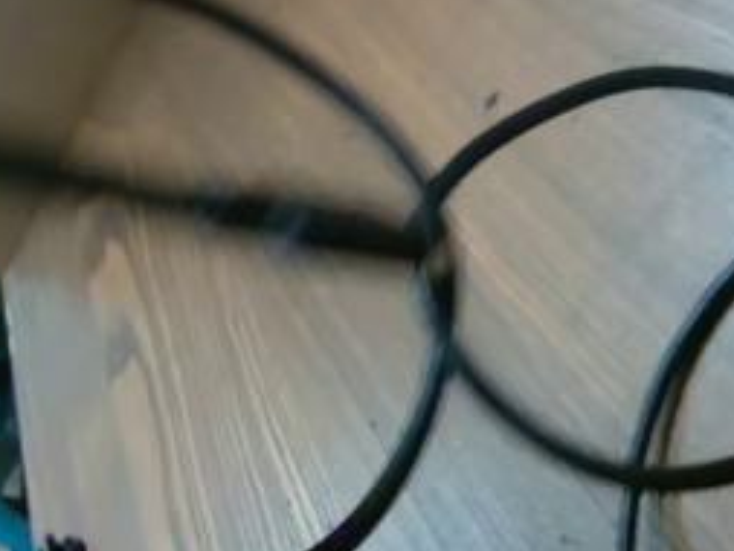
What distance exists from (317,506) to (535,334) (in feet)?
0.461

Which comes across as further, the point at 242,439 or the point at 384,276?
the point at 242,439

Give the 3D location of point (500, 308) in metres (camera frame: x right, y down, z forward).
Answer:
(0.053, 0.013, 0.370)

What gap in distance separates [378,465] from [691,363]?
0.504ft

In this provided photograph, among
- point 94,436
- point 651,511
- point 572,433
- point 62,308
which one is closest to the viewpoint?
point 651,511

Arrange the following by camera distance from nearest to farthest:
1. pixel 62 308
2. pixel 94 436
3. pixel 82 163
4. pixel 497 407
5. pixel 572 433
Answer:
pixel 572 433 → pixel 497 407 → pixel 94 436 → pixel 62 308 → pixel 82 163

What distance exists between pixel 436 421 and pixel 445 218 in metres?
0.090

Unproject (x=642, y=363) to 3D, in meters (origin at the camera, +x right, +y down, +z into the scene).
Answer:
(0.091, 0.029, 0.311)

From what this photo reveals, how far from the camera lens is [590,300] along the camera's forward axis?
33.5 centimetres

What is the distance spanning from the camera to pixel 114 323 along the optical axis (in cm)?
68.2

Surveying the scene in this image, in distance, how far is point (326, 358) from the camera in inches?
17.98

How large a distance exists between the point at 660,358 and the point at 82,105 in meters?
0.707

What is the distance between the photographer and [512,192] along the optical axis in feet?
1.263

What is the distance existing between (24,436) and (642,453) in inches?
23.53

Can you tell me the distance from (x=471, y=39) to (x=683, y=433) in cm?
22.1

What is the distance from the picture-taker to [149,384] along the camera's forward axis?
604mm

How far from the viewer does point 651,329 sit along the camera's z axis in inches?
12.26

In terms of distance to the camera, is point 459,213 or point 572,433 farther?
point 459,213

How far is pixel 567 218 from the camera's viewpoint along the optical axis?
0.355 m

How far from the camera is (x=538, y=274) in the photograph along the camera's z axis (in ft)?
1.181

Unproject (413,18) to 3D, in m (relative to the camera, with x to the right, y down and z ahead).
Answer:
(0.024, -0.132, 0.481)

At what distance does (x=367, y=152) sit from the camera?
48.0cm

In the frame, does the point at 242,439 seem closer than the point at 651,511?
No
